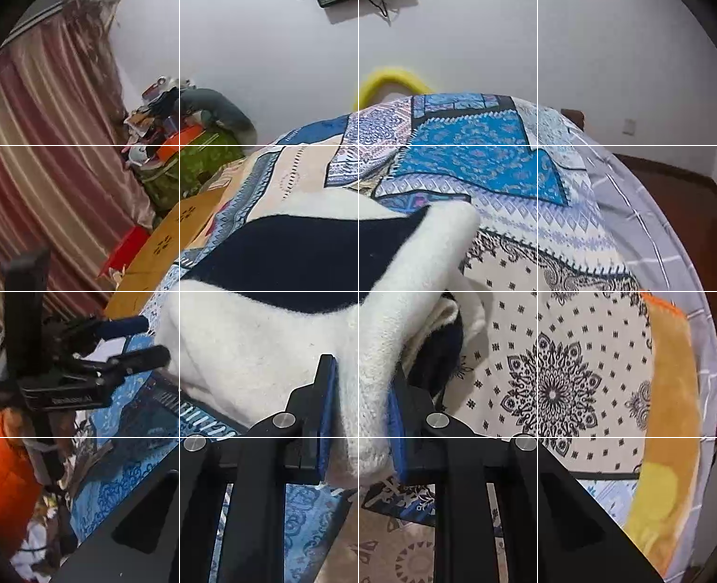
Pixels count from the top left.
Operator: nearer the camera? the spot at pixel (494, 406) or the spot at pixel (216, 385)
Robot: The spot at pixel (216, 385).
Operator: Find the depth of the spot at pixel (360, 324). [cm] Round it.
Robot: 12 cm.
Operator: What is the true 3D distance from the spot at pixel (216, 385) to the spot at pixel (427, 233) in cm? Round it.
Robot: 14 cm.
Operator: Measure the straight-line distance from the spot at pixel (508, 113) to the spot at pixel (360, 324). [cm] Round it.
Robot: 55 cm.
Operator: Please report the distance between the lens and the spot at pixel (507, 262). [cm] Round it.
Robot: 24 cm.
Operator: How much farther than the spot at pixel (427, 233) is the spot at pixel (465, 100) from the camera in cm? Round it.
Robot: 35 cm.
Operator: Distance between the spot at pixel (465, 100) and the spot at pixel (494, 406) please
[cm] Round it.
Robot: 60 cm.
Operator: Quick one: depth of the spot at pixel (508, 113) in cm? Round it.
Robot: 43 cm.
